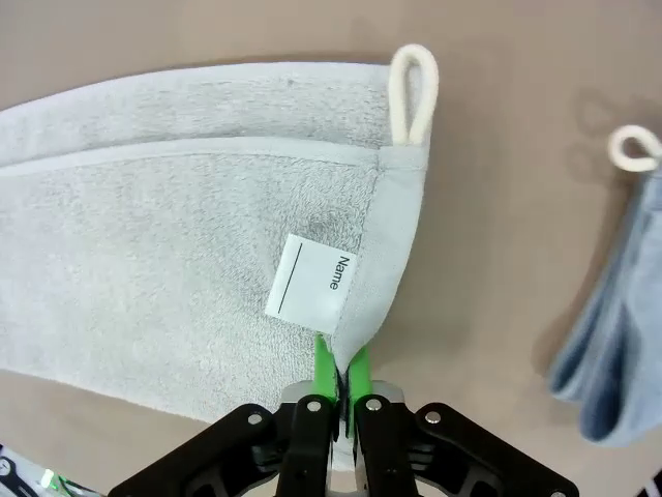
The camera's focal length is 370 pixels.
**Question:** Distance between the pale blue-grey towel near [609, 343] and the point at [589, 361] please
Report lengths in cm.
**Answer:** A straight line from the pale blue-grey towel near [609, 343] to the point at [589, 361] would be 1.6 centimeters long.

**Question:** Give the 3D distance separating the point at [569, 124] and the point at [157, 92]. Report lengths in cm.
**Answer:** Taking depth into account, the point at [569, 124] and the point at [157, 92] are 18.6 centimeters apart.

**Question:** how much behind the point at [637, 128] is the point at [443, 325]
Report lengths in cm.
**Answer:** The front-to-back separation from the point at [637, 128] back to the point at [443, 325] is 7.0 centimeters.

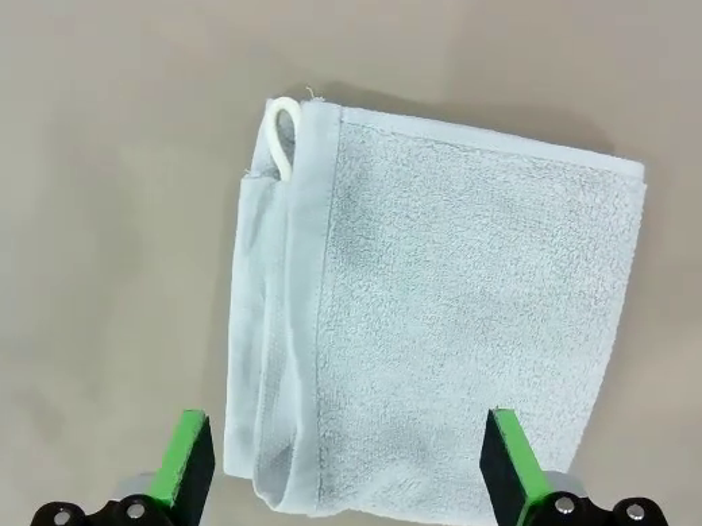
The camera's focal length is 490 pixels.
**Question:** Distance between the point at [38, 215] and the cream towel near [443, 329] please
Report lengths in cm.
**Answer:** A straight line from the point at [38, 215] to the cream towel near [443, 329] would be 20.9 centimeters long.

**Question:** Give the 3D distance separating the point at [189, 362] and the point at [509, 4]. Report lengths in cm.
**Answer:** Taking depth into account, the point at [189, 362] and the point at [509, 4] are 22.8 centimeters apart.

**Question:** how much behind the cream towel near [443, 329] is the point at [189, 362]
Report lengths in cm.
**Answer:** The front-to-back separation from the cream towel near [443, 329] back to the point at [189, 362] is 3.5 centimeters.

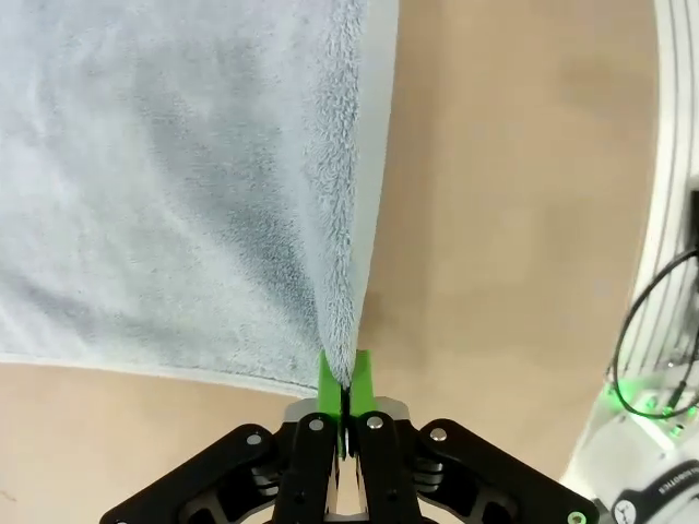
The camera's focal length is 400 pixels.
**Question:** Distance between the pale blue-grey towel near [187, 186] and the point at [682, 270] please
Report lengths in cm.
**Answer:** A straight line from the pale blue-grey towel near [187, 186] to the point at [682, 270] would be 47.1 centimeters long.

**Question:** Give the 3D distance separating the point at [276, 465] and the point at [652, 415]. Report lengths in cm.
**Answer:** Taking depth into account, the point at [276, 465] and the point at [652, 415] are 46.7 centimeters apart.

